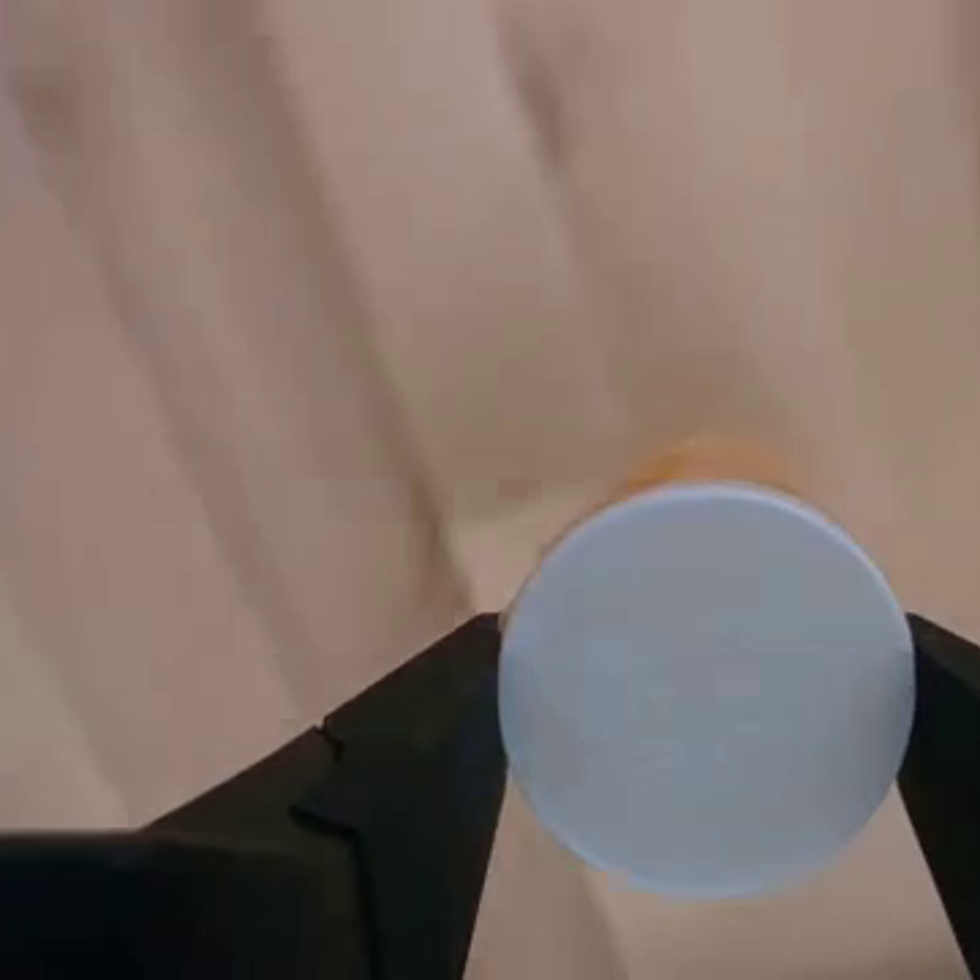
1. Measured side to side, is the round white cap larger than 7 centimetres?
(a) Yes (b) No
(b)
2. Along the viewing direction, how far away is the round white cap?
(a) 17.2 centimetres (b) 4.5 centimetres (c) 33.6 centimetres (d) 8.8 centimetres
(d)
